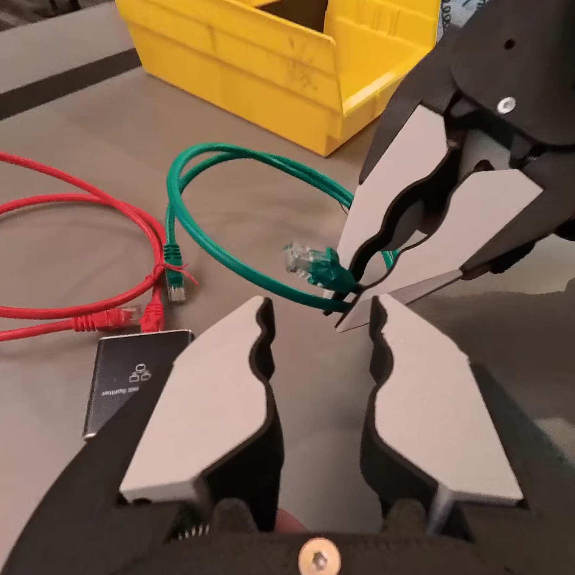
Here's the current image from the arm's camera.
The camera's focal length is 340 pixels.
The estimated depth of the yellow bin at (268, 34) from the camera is thirty-two centimetres.
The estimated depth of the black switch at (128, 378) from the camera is nineteen centimetres.
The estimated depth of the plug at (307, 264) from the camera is fourteen centimetres.
